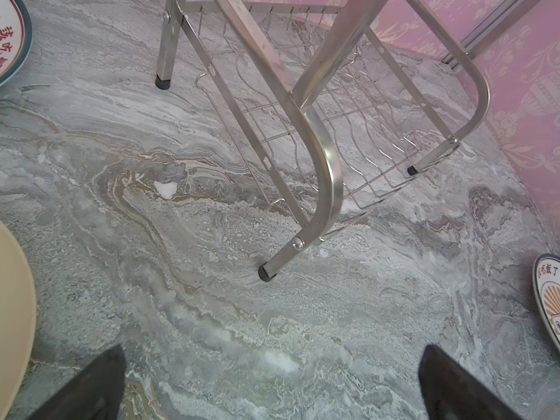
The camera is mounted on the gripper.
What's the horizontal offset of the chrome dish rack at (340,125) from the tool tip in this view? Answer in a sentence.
Taken left-right from the claw, the chrome dish rack at (340,125) is located 10.3 cm right.
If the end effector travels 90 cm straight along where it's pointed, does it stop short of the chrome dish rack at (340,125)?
no
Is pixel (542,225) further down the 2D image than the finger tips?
No.
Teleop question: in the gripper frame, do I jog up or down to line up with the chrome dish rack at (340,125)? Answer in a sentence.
For pointing at the chrome dish rack at (340,125), the required vertical shift in gripper coordinates is down.
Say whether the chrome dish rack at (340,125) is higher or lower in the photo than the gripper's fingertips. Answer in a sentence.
The chrome dish rack at (340,125) is higher in the photo.
